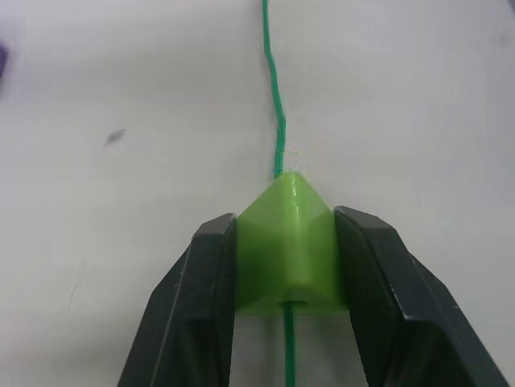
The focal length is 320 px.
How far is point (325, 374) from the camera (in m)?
0.083
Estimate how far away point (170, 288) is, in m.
0.064
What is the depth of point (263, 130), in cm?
11.7
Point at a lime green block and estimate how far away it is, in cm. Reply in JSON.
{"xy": [286, 233], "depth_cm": 7.8}
